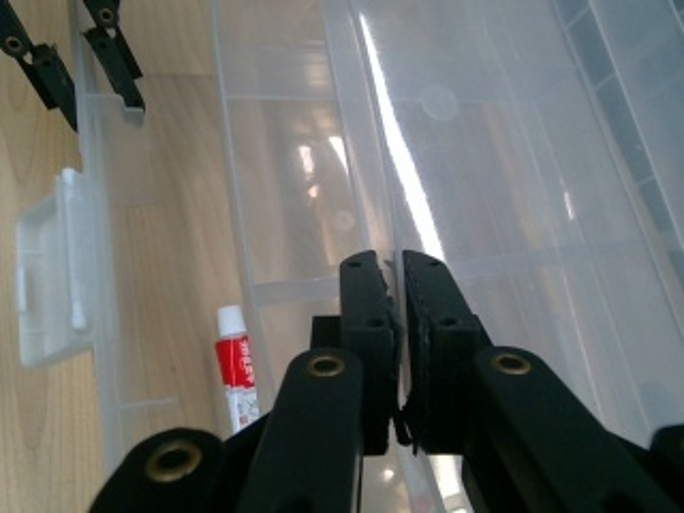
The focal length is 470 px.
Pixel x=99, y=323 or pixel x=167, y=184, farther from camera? pixel x=167, y=184
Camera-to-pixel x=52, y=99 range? 20.4cm
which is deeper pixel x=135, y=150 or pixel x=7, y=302 pixel x=135, y=150
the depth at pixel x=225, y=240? 28.5cm
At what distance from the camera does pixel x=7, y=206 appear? 25.6cm
